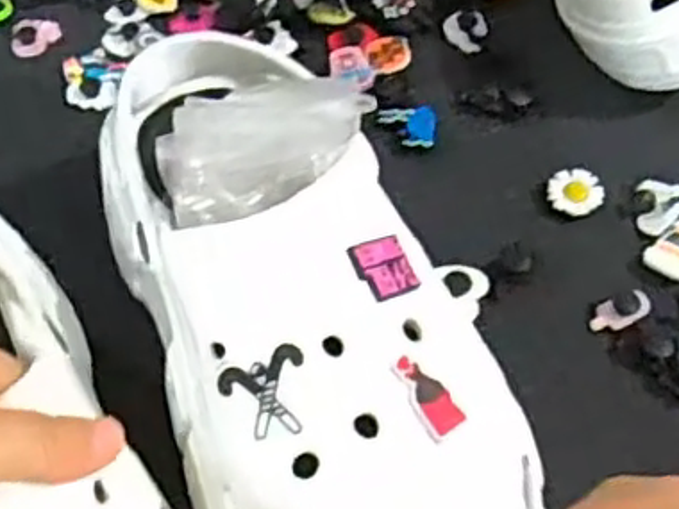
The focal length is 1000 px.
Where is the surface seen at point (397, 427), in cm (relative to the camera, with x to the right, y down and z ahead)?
(1.7, 5.2, 31.4)

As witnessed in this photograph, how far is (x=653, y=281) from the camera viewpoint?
0.438 meters

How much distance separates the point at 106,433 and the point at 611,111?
1.048 feet

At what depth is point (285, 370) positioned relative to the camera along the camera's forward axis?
1.017ft

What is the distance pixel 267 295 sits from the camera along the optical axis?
12.78 inches

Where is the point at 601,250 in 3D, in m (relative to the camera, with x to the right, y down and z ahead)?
(0.114, -0.002, 0.447)

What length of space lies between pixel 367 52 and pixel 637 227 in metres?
0.158

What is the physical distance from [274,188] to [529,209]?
0.529 ft

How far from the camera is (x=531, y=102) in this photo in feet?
1.614

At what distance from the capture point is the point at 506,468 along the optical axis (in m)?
0.320

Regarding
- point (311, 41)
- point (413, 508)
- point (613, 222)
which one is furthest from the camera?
point (311, 41)

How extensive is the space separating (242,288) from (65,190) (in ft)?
0.558

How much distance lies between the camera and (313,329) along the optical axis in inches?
12.62

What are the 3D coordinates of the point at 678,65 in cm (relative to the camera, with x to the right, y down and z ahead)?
(15.5, -8.7, 45.9)

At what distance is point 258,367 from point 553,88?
0.262 metres

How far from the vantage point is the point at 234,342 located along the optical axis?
31.5 centimetres

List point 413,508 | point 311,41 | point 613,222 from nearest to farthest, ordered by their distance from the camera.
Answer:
point 413,508
point 613,222
point 311,41

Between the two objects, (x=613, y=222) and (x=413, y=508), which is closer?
(x=413, y=508)

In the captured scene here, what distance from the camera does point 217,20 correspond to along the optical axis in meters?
0.516

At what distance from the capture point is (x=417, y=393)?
320 mm

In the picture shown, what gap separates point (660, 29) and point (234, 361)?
0.857ft
